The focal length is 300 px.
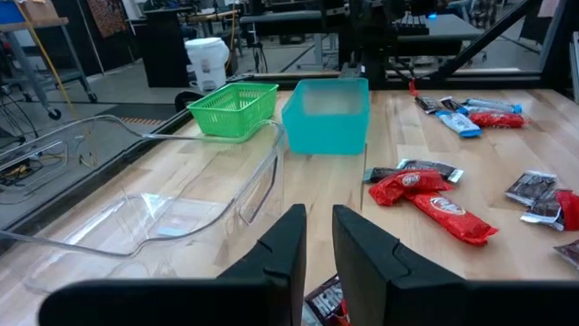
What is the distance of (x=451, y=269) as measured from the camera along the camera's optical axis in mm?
248

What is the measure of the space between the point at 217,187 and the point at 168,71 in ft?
13.405

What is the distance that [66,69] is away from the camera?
3.773 m

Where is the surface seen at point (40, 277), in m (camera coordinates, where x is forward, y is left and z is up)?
(0.280, 0.236, -0.109)

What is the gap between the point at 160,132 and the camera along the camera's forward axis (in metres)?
0.539

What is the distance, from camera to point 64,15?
13.751ft

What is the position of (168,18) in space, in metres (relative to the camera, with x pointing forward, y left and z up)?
(3.629, 1.479, 1.759)

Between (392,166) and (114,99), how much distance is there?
4257mm

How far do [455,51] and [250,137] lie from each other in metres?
0.769

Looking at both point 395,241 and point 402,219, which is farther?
point 402,219

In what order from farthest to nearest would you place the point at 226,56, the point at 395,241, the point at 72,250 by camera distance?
1. the point at 226,56
2. the point at 72,250
3. the point at 395,241

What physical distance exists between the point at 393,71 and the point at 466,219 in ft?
1.692

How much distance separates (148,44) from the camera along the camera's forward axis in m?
3.847

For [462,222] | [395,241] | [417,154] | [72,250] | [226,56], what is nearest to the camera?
[395,241]

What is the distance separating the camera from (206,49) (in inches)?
138.69

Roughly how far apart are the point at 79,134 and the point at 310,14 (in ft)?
9.640

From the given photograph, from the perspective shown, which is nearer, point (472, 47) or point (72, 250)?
point (72, 250)

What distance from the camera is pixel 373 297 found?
67 millimetres

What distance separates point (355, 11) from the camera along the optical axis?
19.60 inches

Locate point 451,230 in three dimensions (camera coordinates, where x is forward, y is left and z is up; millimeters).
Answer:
(276, -153, -64)

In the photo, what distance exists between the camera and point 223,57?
3625 mm

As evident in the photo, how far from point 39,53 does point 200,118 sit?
4598 mm

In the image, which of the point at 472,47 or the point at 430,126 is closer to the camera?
the point at 430,126
